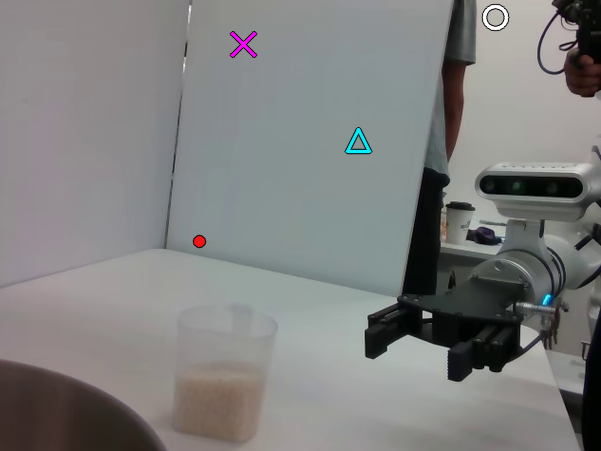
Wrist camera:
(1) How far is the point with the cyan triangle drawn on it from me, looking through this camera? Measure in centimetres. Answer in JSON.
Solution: {"result_cm": 86.2}
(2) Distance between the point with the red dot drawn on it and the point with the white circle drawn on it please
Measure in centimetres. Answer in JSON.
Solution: {"result_cm": 185.2}
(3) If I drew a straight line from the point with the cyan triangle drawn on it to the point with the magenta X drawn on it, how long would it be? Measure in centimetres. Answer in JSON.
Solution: {"result_cm": 23.7}
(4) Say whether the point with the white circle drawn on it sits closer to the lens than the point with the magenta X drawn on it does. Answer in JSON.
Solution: {"result": false}
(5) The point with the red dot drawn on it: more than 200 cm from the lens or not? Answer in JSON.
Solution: {"result": false}
